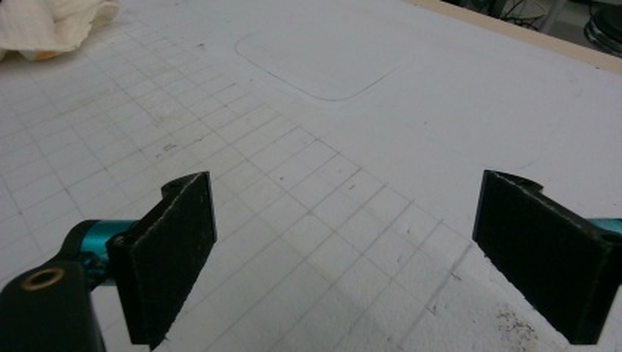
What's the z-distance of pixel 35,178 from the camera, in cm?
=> 19.8 cm
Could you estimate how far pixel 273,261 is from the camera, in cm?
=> 16.4 cm
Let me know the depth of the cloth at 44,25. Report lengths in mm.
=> 287 mm
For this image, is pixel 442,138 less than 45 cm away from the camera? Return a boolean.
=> True
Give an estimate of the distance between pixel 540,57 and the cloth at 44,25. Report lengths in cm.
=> 46.6 cm
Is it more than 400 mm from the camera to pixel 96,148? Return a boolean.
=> False
